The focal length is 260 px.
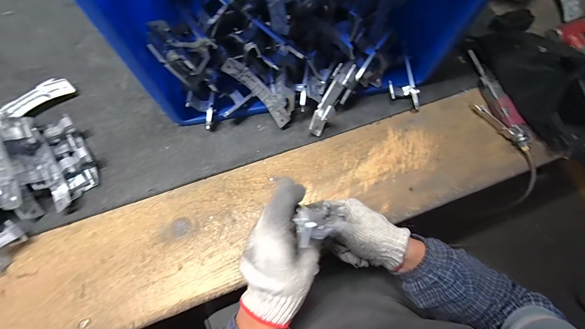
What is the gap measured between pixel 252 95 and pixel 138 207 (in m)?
0.29

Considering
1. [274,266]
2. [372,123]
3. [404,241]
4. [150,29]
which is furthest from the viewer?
[372,123]

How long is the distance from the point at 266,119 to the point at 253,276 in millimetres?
323

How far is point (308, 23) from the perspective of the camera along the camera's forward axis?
518 millimetres

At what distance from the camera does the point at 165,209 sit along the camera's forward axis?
46.3cm

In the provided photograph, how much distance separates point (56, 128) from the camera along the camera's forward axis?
464mm

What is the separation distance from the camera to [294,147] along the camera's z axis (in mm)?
506

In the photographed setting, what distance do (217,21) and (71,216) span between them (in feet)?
1.41

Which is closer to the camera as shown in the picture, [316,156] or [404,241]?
[404,241]

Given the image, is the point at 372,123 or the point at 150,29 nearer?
the point at 150,29

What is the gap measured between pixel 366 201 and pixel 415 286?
5.95 inches

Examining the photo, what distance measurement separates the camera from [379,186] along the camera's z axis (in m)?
0.48

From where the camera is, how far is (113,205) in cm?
46.2

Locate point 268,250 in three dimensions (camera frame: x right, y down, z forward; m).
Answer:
(-0.027, 0.095, 0.288)

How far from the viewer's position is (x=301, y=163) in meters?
0.50

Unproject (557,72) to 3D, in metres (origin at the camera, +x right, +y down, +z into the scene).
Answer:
(0.504, -0.175, 0.497)

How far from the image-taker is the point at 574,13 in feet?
1.98

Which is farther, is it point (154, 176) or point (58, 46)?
point (58, 46)

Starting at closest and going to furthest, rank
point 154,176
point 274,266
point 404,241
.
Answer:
point 274,266
point 404,241
point 154,176

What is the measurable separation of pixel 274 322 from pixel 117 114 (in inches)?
19.43

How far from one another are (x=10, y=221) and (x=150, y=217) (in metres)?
0.20

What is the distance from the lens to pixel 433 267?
0.37 meters

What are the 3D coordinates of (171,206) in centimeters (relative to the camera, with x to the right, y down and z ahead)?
(-21.6, 7.5, 46.5)
